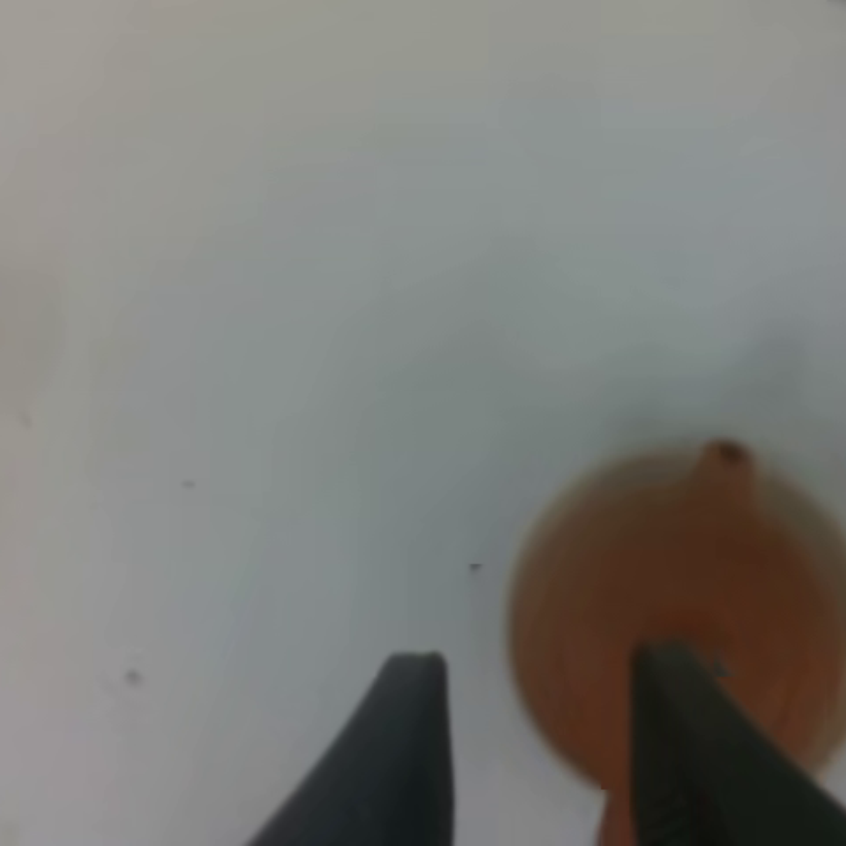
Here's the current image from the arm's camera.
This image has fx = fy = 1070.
Question: Relative to the hand, does the blurred teapot seen at x=702, y=591 fall on the left or right?
Answer: right

Question: Given the gripper's current pointing direction, how far ahead of the fingertips is the blurred teapot seen at x=702, y=591? (in metres)
Answer: 0.157

